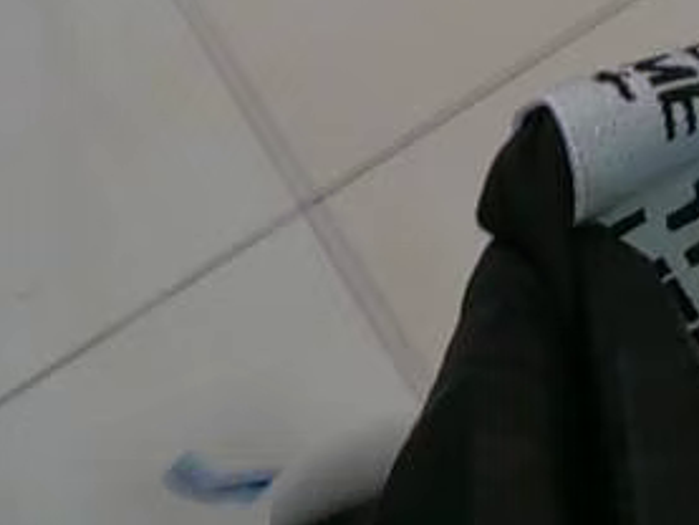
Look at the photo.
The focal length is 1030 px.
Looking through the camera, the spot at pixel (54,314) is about 36 in away.
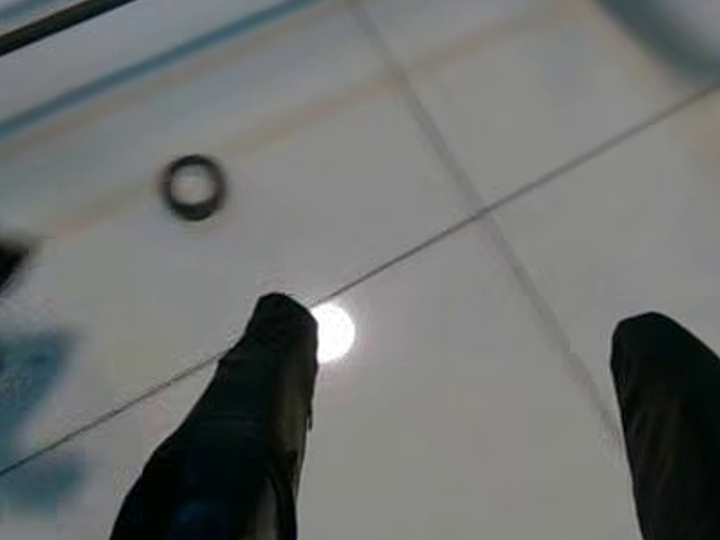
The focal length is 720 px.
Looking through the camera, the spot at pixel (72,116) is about 27 in away.
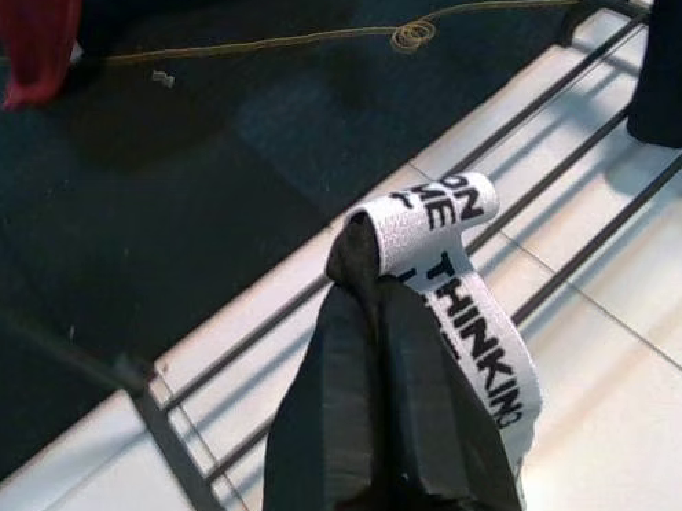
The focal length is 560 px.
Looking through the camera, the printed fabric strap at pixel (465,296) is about 5 in away.
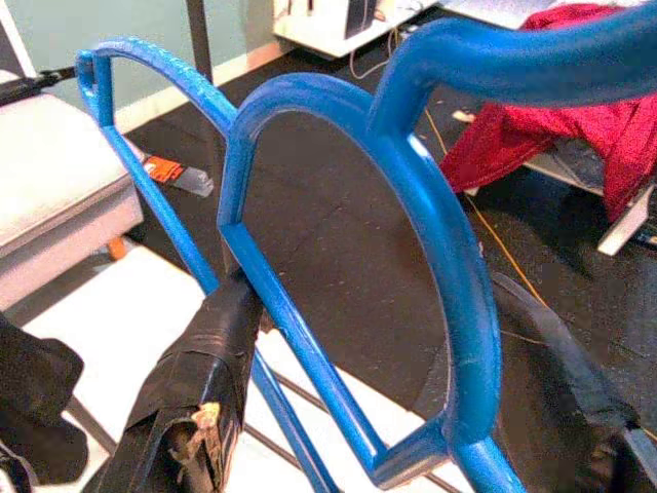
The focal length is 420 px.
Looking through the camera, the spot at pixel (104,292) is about 38 in away.
